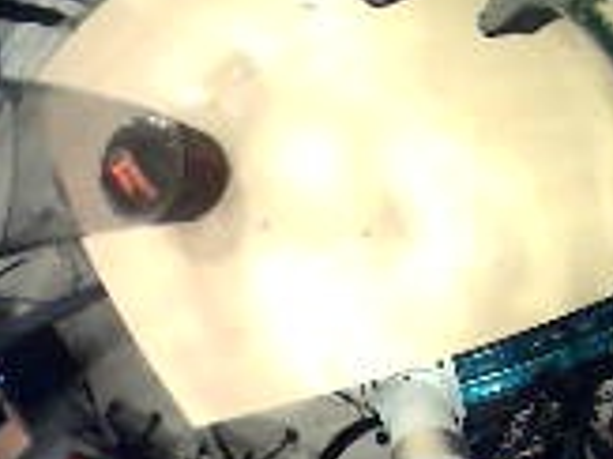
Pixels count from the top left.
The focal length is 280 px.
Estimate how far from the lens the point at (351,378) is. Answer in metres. 0.338 metres
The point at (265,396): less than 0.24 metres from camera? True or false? false
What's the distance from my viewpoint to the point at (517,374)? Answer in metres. 0.343 metres
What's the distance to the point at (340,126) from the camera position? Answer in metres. 0.329 metres
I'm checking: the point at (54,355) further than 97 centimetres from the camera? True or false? true
